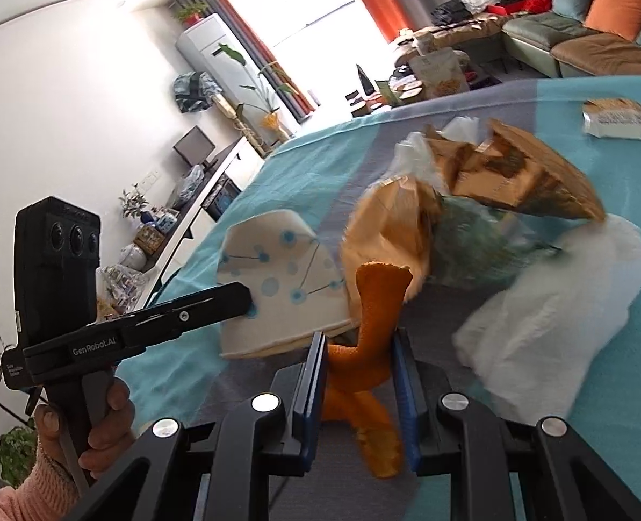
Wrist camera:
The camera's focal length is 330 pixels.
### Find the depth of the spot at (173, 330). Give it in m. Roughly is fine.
Its depth is about 0.15m.

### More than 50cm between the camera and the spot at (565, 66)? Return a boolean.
true

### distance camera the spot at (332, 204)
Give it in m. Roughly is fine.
Around 0.28m.

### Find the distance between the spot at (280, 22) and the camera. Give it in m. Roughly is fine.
Roughly 2.89m from the viewpoint.

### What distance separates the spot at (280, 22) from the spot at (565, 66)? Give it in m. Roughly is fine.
Looks like 3.04m.

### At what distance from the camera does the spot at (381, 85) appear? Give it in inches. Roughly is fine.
40in from the camera.

